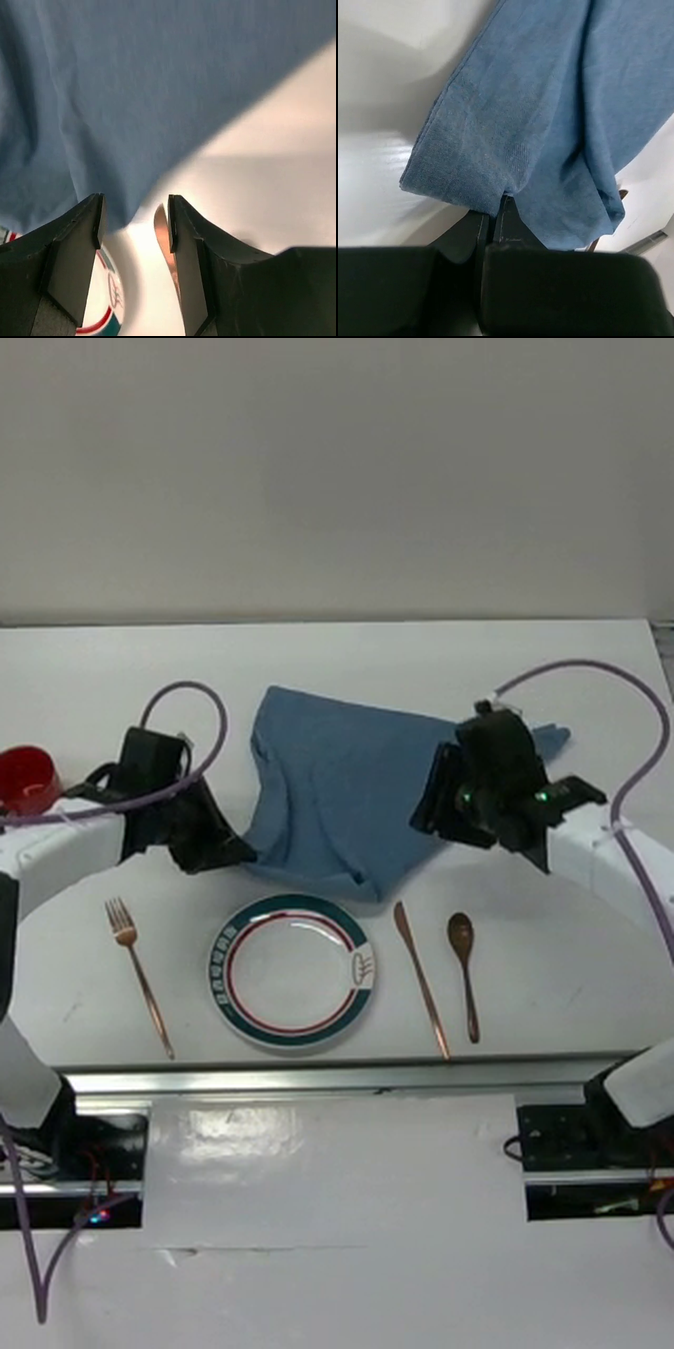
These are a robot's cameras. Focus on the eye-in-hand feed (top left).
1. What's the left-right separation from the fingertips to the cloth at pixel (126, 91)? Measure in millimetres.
The left-right offset of the cloth at pixel (126, 91) with respect to the end effector is 13 mm to the left.
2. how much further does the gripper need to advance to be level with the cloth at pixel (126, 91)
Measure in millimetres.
The forward offset of the cloth at pixel (126, 91) from the gripper's fingertips along the gripper's pointing direction is 133 mm.
